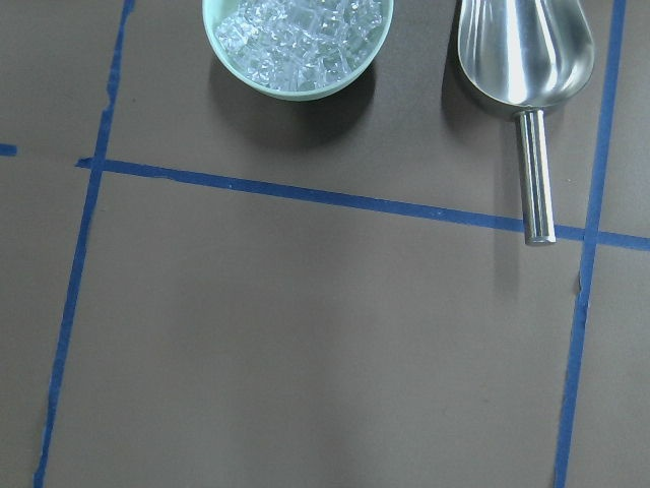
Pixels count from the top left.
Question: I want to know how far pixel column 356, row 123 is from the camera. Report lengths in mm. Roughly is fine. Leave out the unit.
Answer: 382

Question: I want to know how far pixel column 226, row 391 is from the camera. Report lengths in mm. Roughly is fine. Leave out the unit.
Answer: 373

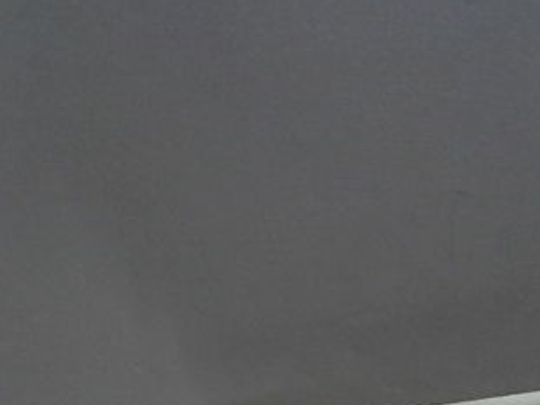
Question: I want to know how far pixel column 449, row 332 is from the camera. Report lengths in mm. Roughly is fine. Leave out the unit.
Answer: 258

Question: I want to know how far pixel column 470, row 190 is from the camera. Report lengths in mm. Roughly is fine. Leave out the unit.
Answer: 262

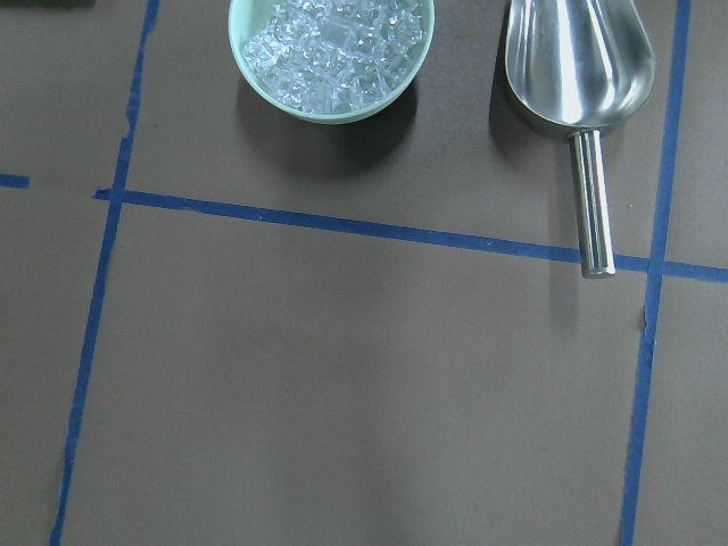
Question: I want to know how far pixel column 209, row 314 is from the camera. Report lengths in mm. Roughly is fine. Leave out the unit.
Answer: 391

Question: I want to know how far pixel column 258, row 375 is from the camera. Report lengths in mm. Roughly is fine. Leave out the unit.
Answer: 386

